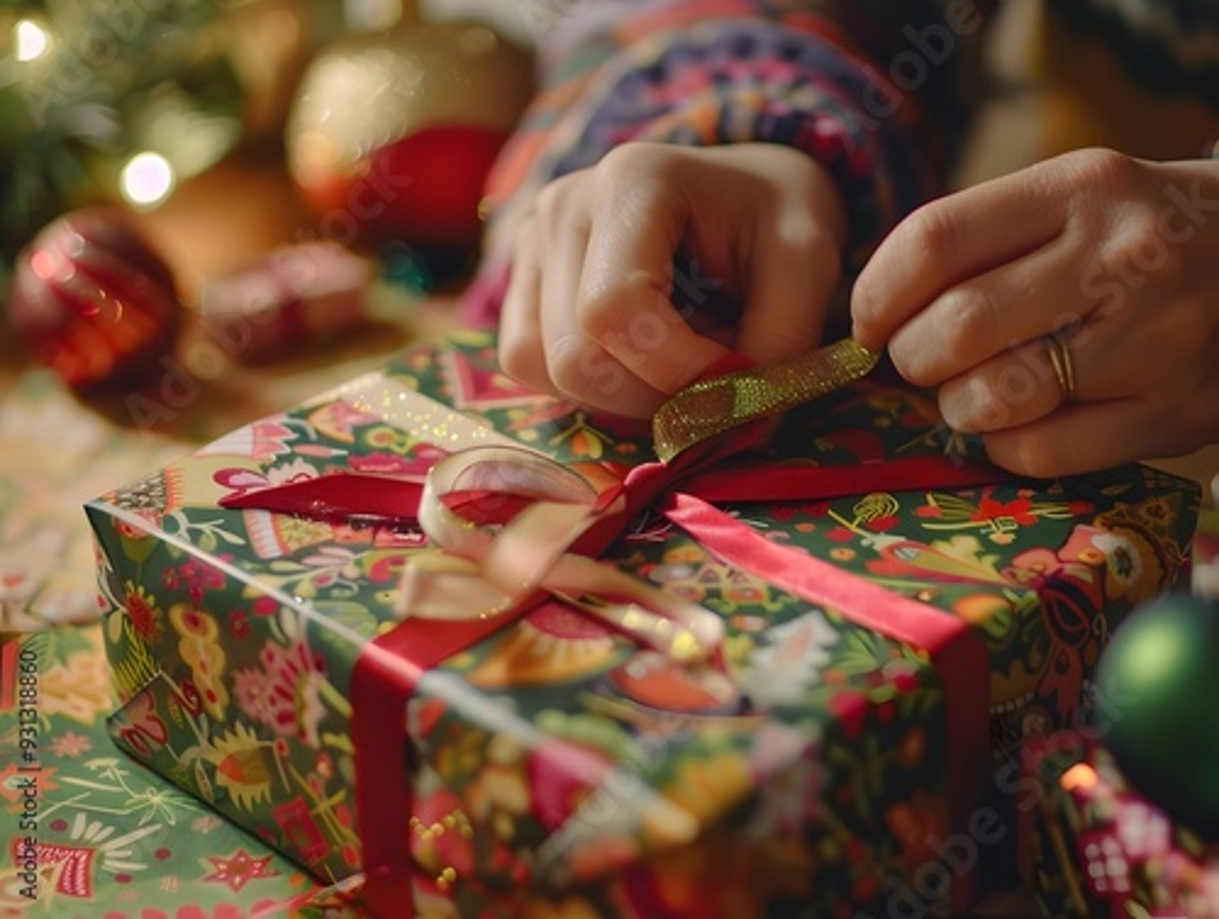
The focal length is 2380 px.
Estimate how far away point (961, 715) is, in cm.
51.3
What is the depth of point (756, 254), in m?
0.611
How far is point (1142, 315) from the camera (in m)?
0.560
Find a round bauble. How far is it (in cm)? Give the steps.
Position in the image: (405, 132)
Endpoints: (315, 215), (505, 40)
Span in pixels = sqrt((505 - 315)^2 + (215 - 40)^2) = 258 px
True span ≈ 9.2 cm
Distance from the camera = focal length * true span / span in pixels = 2380 * 9.2 / 258 = 84.9 cm
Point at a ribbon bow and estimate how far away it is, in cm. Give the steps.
Position in the image: (535, 552)
Endpoints: (420, 500), (722, 635)
Span in pixels = sqrt((722 - 420)^2 + (635 - 500)^2) = 331 px
True span ≈ 7.4 cm
Distance from the camera = focal length * true span / span in pixels = 2380 * 7.4 / 331 = 53.2 cm
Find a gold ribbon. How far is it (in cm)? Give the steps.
Position in the image: (754, 396)
Endpoints: (654, 432), (878, 352)
Span in pixels = sqrt((878 - 654)^2 + (432 - 352)^2) = 238 px
True span ≈ 5.8 cm
Distance from the camera = focal length * true span / span in pixels = 2380 * 5.8 / 238 = 58.0 cm
